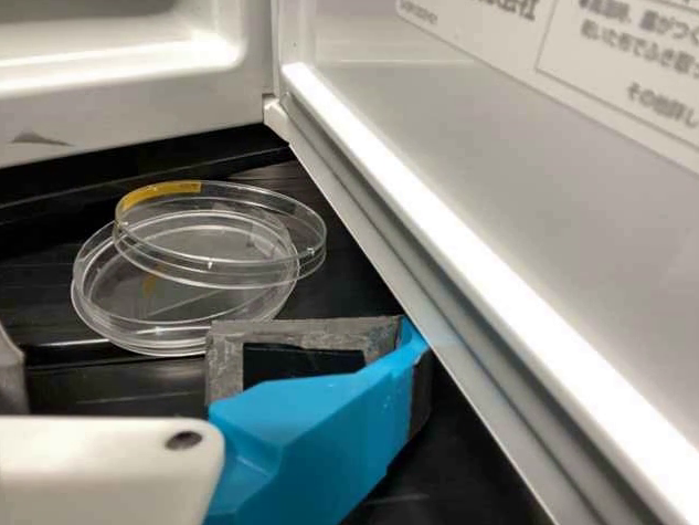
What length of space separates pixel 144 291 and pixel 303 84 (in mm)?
113

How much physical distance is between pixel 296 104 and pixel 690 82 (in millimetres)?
193

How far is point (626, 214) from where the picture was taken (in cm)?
8.1

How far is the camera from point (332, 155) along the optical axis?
20.3 centimetres

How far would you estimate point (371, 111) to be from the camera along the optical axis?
16.9 cm

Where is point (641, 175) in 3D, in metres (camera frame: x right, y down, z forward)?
(0.045, -0.013, 0.077)

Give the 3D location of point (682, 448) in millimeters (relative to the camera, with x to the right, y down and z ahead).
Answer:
(51, 28, 76)

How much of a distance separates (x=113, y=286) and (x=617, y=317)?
0.201m

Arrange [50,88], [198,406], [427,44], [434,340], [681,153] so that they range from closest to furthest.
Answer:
[681,153] < [427,44] < [434,340] < [198,406] < [50,88]

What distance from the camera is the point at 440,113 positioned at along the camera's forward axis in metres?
0.128

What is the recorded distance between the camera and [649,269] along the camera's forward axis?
7.8 centimetres

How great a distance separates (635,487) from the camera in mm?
78

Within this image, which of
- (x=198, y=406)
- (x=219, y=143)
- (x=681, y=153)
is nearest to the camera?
(x=681, y=153)

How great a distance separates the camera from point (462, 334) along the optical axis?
0.429ft

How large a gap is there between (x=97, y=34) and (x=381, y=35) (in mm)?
219

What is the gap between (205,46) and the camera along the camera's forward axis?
28.0cm

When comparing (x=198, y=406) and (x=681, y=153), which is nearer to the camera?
(x=681, y=153)

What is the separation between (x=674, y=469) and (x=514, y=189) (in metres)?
0.057

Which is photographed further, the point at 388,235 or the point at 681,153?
the point at 388,235

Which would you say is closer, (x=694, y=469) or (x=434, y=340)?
(x=694, y=469)

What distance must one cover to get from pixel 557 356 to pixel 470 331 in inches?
1.33

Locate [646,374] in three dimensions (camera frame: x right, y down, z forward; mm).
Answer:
(49, 18, 82)

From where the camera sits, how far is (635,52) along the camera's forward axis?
7.4 centimetres
